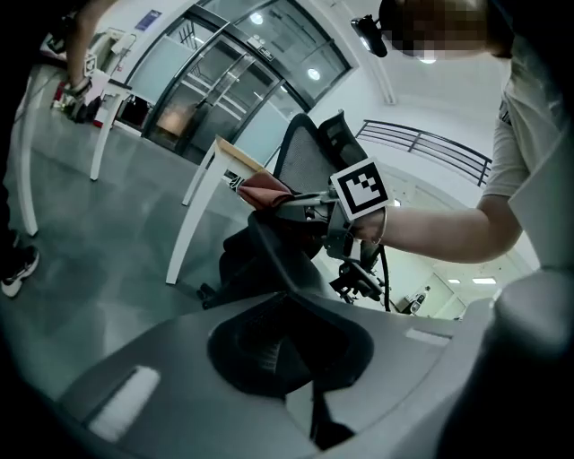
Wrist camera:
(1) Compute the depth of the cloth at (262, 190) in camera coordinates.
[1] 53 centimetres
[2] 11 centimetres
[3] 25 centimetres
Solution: 3
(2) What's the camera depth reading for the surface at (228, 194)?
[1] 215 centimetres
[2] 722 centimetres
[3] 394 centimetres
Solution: 1
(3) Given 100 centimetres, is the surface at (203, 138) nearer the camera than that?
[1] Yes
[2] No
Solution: 2
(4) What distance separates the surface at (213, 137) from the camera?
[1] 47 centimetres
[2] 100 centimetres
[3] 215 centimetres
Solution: 3
